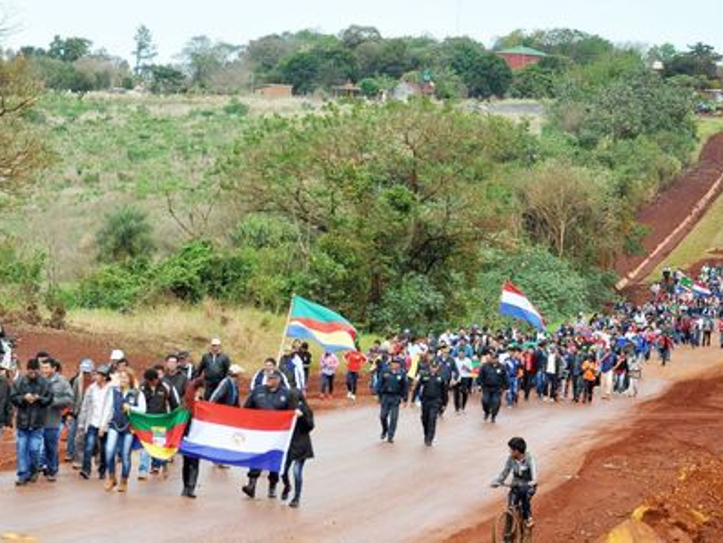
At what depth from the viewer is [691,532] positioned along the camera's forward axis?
64.0 feet

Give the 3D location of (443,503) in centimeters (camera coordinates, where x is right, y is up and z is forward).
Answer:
(110, -313, 2055)

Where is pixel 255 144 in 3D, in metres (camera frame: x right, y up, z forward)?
(-3.51, 4.21, 50.46)

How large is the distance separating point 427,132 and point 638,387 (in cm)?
1332

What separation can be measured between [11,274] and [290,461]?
2981 centimetres

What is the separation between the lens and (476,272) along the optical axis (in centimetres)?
5540

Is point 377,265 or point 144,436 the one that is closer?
point 144,436

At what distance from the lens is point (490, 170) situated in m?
52.1

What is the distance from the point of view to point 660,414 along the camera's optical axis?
3518 cm

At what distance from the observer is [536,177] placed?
71134 mm

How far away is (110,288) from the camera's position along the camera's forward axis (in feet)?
159

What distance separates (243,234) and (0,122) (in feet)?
37.5

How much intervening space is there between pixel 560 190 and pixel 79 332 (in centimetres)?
3464

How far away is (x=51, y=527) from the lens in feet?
54.0

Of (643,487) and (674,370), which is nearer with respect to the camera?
(643,487)

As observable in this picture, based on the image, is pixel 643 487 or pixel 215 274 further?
pixel 215 274

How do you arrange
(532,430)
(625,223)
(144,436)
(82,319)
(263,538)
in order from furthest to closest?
(625,223) → (82,319) → (532,430) → (144,436) → (263,538)

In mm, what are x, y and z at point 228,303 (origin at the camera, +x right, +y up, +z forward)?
(-4146, -994, 47278)

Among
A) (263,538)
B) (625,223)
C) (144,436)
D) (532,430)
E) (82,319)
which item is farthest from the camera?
(625,223)

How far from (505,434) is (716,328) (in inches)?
1302

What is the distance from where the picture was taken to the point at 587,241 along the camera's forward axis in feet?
237

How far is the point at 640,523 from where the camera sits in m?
17.8

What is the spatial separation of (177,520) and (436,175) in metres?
34.4
